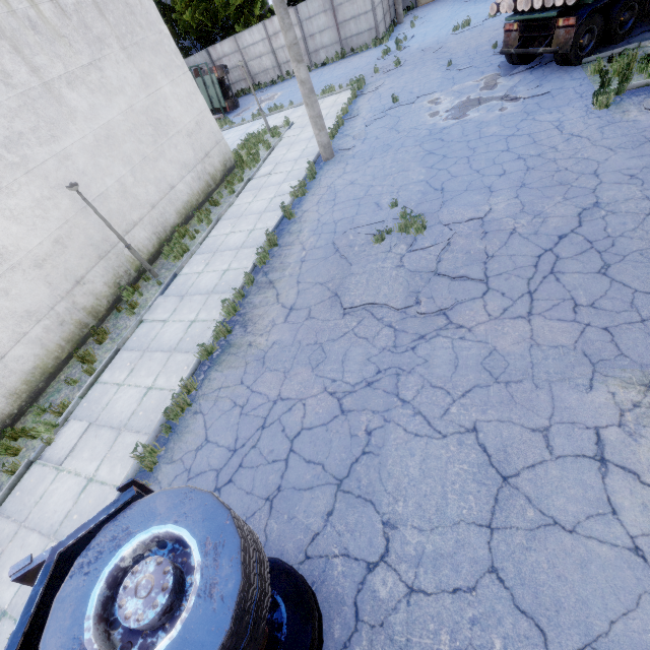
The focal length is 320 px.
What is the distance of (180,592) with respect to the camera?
211 cm

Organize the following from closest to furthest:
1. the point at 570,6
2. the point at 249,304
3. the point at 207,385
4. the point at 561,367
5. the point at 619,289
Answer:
the point at 561,367, the point at 619,289, the point at 207,385, the point at 249,304, the point at 570,6

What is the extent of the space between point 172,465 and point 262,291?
4391 millimetres

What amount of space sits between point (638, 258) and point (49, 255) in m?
13.3

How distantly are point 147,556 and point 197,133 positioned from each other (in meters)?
15.6

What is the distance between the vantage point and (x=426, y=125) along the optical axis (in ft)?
38.5

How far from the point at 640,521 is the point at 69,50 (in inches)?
623

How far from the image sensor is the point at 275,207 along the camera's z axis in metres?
11.4

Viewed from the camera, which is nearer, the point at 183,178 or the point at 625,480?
the point at 625,480

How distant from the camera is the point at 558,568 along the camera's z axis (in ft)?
11.2

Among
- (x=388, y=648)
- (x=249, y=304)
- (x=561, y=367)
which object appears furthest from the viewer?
(x=249, y=304)

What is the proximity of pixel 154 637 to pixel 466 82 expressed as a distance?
17470 mm

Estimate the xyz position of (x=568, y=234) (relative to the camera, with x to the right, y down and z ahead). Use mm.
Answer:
(4704, -1758, 6285)

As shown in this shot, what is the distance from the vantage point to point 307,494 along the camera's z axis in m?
4.75

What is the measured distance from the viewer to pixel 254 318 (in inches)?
308

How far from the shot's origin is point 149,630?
202 cm

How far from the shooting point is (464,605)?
3465mm

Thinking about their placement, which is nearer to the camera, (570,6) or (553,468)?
(553,468)

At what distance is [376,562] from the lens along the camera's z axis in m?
3.96

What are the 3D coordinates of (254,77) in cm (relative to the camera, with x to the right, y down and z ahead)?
(-606, -2125, 2792)

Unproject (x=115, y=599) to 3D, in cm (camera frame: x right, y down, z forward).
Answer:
(-140, 183, 217)

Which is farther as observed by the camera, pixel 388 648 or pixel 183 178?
pixel 183 178

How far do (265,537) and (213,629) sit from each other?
9.84 ft
